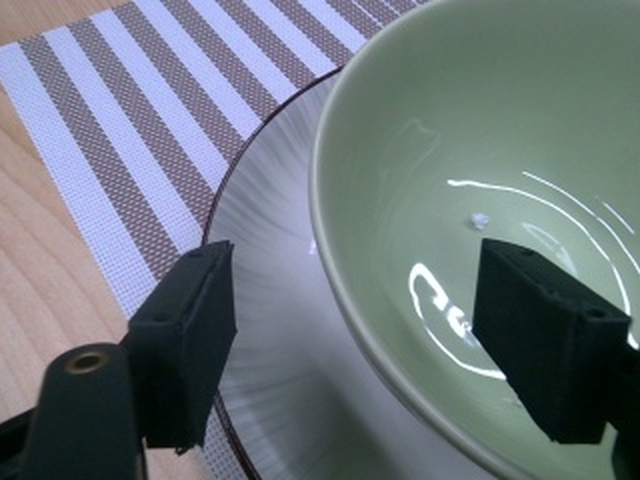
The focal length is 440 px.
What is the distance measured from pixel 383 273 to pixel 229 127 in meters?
0.09

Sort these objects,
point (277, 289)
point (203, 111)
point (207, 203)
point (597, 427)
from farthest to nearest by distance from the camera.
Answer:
point (203, 111) > point (207, 203) > point (277, 289) > point (597, 427)

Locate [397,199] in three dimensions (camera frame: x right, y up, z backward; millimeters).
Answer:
(25, 13, -140)

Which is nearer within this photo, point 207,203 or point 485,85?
point 485,85

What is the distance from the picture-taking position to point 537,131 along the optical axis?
0.14 m

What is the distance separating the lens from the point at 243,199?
0.14m

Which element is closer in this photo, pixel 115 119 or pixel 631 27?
pixel 631 27

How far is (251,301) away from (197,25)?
153 mm

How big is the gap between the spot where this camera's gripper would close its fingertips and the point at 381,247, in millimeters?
30

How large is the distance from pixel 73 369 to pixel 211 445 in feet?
0.26

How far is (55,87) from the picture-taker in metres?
0.19

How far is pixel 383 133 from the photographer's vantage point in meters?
0.12

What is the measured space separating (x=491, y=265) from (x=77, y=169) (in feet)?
0.52

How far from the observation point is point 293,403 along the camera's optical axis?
120mm

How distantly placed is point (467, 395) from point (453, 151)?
0.08 meters

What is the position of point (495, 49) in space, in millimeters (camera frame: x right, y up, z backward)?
(49, 54, -121)

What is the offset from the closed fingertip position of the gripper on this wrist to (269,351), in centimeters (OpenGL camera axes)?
(-2.3, -2.3, -1.2)

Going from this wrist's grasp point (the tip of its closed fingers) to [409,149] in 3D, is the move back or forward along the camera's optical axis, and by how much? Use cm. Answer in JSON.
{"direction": "forward", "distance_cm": 2.1}

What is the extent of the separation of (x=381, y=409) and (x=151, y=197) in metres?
0.11

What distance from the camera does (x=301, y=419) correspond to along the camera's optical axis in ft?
0.39

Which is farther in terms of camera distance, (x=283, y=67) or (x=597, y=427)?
(x=283, y=67)

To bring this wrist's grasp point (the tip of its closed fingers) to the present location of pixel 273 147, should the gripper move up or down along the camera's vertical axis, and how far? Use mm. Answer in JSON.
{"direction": "up", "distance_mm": 39}

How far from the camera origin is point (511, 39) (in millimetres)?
120

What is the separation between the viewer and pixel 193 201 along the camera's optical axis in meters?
0.17

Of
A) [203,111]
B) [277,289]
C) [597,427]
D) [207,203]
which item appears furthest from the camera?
[203,111]

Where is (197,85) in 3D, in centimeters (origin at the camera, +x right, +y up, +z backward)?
(-5.5, 6.9, -19.2)

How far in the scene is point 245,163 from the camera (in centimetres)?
13.7
